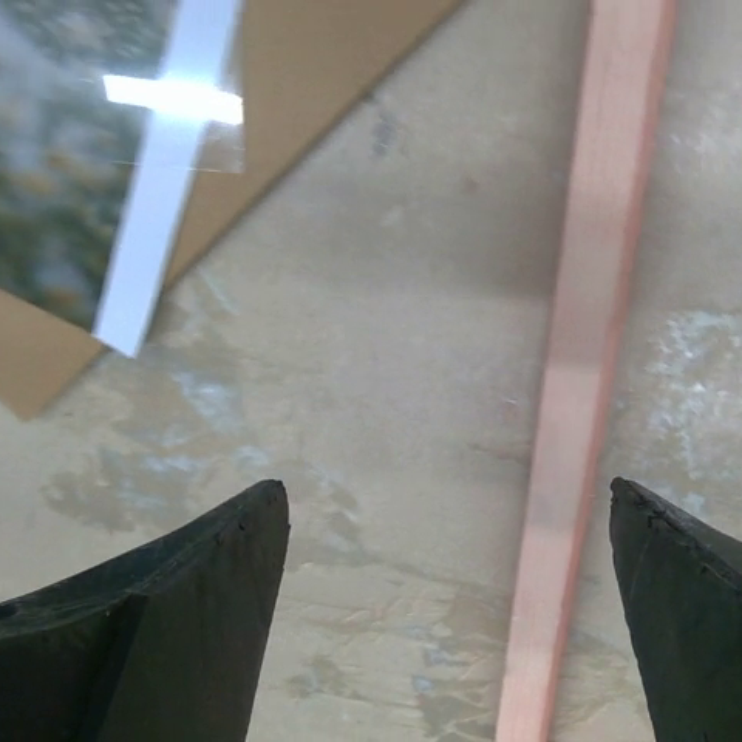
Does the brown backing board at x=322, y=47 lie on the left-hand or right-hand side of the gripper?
left
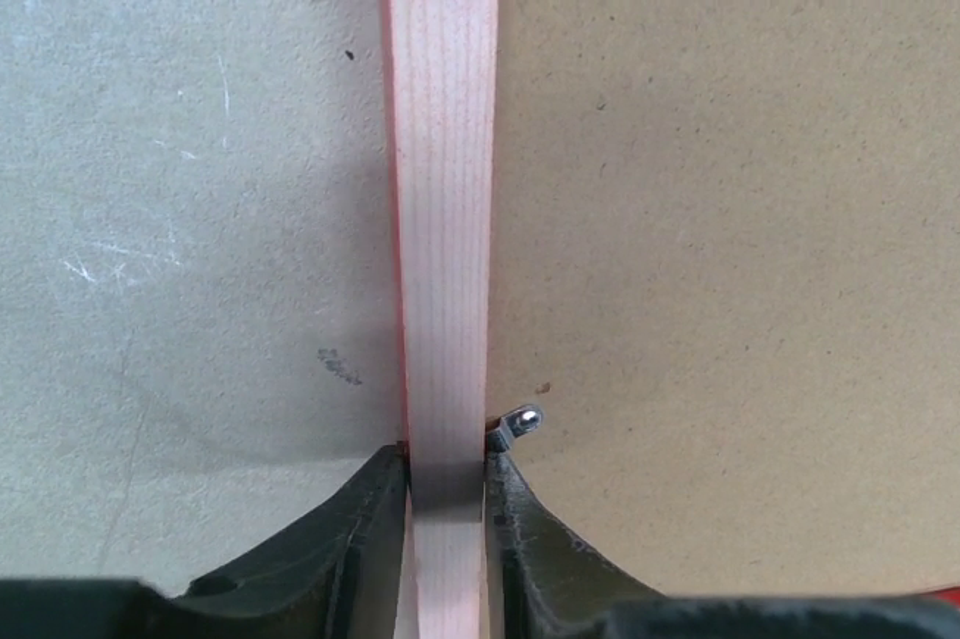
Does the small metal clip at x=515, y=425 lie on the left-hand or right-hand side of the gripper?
right
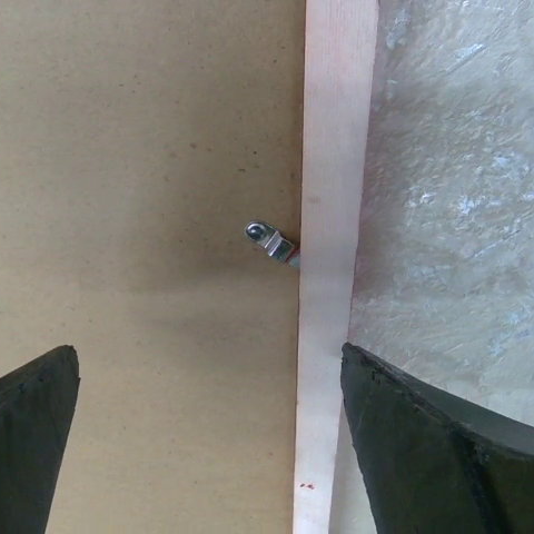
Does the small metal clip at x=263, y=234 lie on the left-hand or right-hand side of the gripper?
right
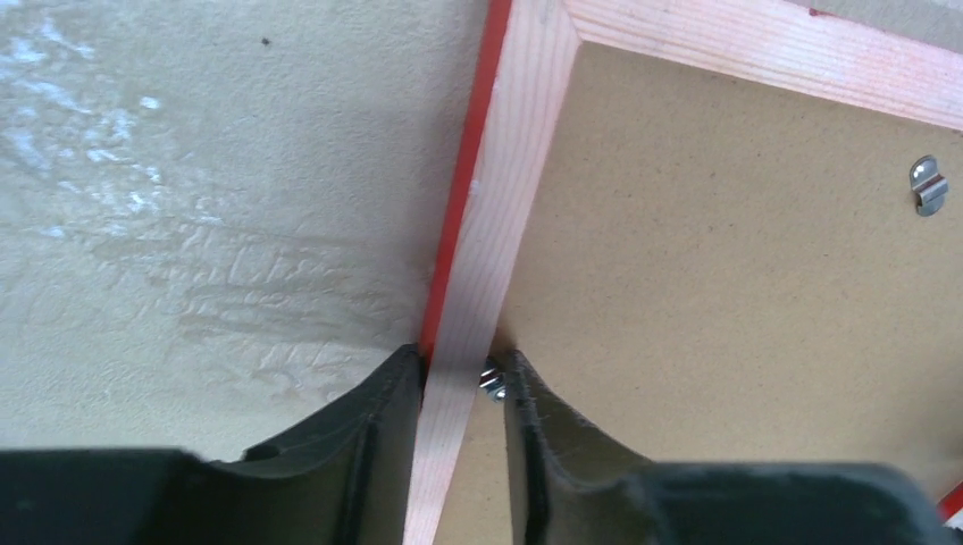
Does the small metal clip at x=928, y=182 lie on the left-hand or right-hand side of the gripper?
right
